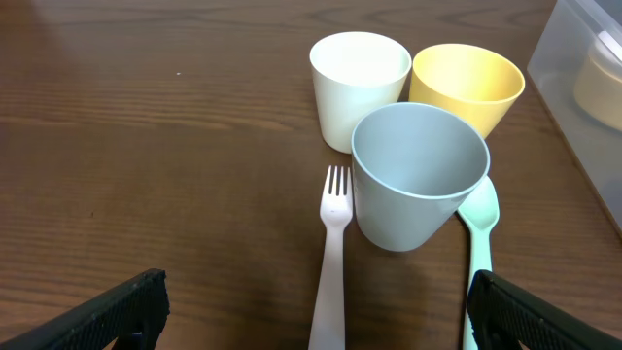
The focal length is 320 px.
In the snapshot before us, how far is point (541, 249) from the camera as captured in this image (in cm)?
22.8

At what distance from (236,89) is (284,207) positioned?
0.559ft

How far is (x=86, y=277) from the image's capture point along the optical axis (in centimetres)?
21.9

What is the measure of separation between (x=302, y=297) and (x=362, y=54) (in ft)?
0.66

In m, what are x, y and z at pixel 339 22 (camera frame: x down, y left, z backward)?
(-0.221, -0.038, -0.454)

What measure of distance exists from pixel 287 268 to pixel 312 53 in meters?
0.16

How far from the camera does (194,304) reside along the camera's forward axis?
8.12 inches

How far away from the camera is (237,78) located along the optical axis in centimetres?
36.9

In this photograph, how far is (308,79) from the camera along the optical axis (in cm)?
36.5

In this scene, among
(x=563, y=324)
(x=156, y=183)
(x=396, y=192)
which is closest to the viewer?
(x=563, y=324)

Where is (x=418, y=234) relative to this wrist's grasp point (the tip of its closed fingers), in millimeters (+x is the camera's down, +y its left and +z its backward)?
(3, -67, -103)

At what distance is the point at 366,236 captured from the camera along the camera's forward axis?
23.4cm

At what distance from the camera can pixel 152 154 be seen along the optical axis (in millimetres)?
293

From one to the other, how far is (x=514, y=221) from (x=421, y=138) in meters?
0.11

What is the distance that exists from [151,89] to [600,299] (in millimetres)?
440

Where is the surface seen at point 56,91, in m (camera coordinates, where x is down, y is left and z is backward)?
(-0.096, 0.294, -0.358)

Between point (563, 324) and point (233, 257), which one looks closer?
point (563, 324)

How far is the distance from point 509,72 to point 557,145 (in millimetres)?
119

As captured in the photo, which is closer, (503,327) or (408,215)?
(503,327)

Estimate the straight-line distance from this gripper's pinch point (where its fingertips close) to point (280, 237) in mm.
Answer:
144

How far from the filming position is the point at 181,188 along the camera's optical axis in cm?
26.7

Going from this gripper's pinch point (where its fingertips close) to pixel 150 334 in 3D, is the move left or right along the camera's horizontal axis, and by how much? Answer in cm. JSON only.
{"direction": "left", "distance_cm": 4.5}

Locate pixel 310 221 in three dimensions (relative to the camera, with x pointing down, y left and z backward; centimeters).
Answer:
(3.5, 0.2, -24.6)

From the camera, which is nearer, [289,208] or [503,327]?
[503,327]

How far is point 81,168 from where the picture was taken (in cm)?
28.3

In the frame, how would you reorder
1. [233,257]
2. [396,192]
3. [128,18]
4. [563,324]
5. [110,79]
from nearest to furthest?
[563,324] → [396,192] → [233,257] → [110,79] → [128,18]

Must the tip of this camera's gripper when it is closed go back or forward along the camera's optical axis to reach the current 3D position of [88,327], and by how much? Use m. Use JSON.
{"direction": "back", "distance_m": 0.028}
